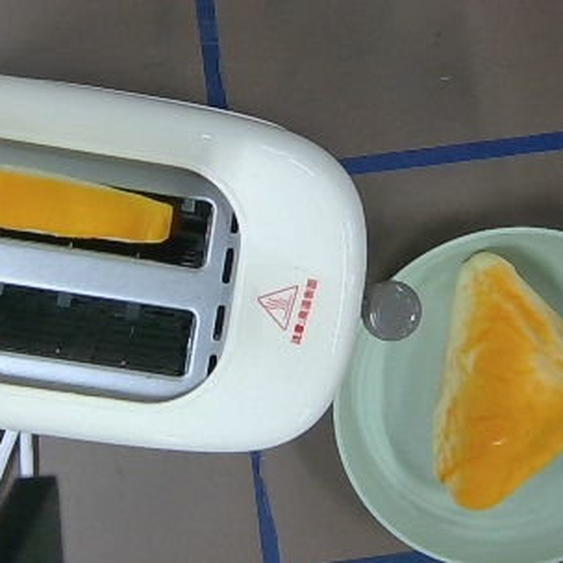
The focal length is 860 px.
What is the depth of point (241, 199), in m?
0.32
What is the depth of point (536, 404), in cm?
44.7
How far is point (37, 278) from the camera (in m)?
0.32
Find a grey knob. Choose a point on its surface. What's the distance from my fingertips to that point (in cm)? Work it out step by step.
Where the fingertips would meet: at (317, 494), depth ≈ 16.0 cm
Grey knob: at (391, 313), depth ≈ 34.3 cm
Forward = object depth − fingertip depth = 34.3 − 16.0 = 18.3 cm
Right of the fingertips ≈ 4.2 cm
Down from the fingertips ≈ -0.3 cm
Total distance = √(forward² + right² + down²) = √(18.3² + 4.2² + (-0.3)²) = 18.8 cm
